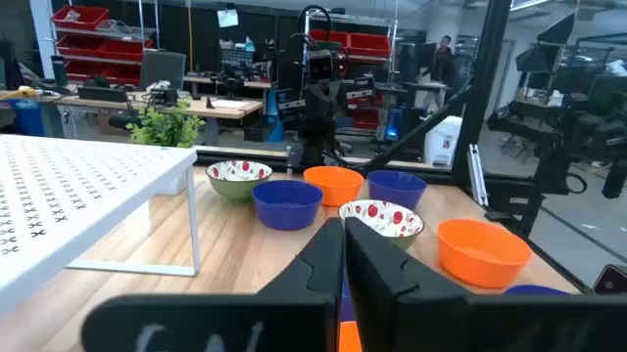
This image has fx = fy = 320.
| range to the surface at (18, 69) | 2.12 metres |
| the surface at (286, 165)/the surface at (430, 42) farther from lens | the surface at (430, 42) |
| less depth (the surface at (93, 107) vs the surface at (573, 276)) | the surface at (573, 276) |
| depth to the surface at (458, 193) | 0.74 metres |
| camera depth of the surface at (568, 291) | 0.41 metres |
| direct distance the surface at (18, 69)–the surface at (286, 165) | 2.47 metres |
| Euclidean distance the surface at (93, 107) to the surface at (573, 276) | 2.43 metres |
